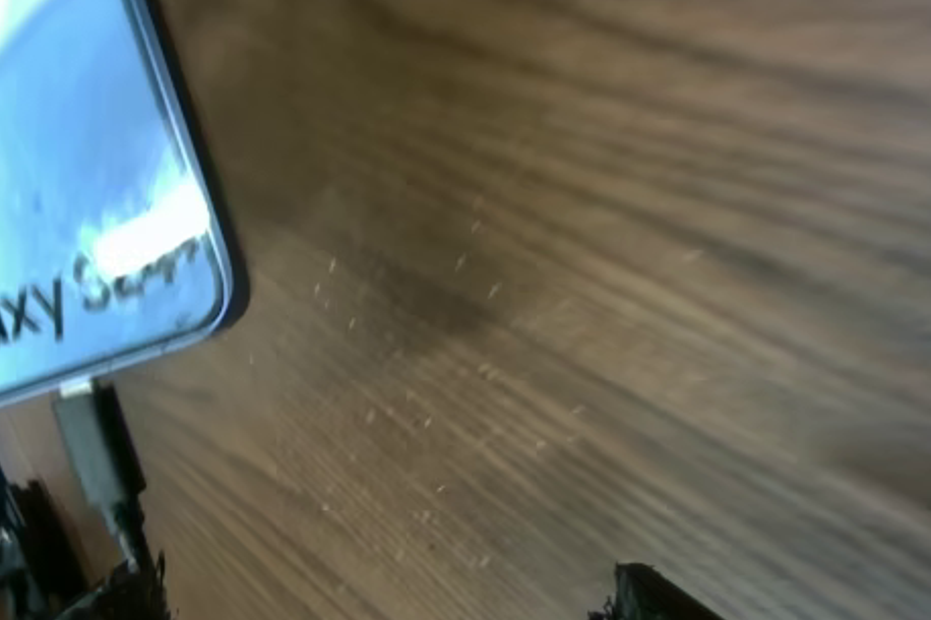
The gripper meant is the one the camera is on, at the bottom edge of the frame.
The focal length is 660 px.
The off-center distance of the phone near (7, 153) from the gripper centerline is 2.3 inches to the left.
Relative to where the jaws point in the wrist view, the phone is 2.3 inches up.
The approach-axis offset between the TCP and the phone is 1.1 inches.
